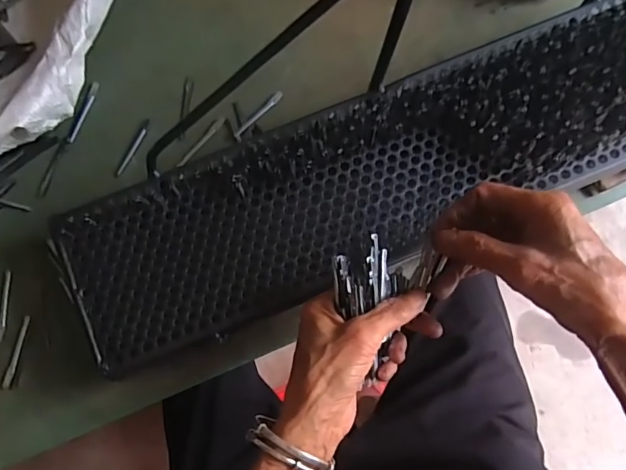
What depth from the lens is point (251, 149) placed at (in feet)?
1.317

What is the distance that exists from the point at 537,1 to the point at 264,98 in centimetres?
30.6

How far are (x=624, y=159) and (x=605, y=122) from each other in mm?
45

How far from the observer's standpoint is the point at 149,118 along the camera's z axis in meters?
0.494

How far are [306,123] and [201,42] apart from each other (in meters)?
0.174

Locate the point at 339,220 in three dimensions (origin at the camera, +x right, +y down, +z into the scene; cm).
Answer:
(2.2, -1.0, 40.3)

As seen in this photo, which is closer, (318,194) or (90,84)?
(318,194)

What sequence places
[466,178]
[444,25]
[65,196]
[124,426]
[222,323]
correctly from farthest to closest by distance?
[124,426], [444,25], [65,196], [466,178], [222,323]

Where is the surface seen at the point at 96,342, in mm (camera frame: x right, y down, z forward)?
(-177, 89, 371)

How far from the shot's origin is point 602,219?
1139 millimetres

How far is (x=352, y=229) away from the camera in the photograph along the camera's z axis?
402 millimetres

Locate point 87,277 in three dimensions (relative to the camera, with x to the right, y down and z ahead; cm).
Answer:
(-18.8, 3.6, 38.4)

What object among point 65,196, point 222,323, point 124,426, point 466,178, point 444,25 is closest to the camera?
point 222,323

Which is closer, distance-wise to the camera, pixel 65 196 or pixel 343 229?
pixel 343 229

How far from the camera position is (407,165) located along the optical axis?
421mm

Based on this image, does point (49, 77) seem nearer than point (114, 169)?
Yes

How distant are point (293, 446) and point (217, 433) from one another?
0.715ft

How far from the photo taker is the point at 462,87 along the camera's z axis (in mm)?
419

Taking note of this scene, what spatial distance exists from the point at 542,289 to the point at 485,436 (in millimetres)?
236

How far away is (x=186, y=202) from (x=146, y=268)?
0.065 metres

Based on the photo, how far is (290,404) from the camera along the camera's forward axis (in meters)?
0.305

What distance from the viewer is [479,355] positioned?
0.499 m

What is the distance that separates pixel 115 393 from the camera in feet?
1.395
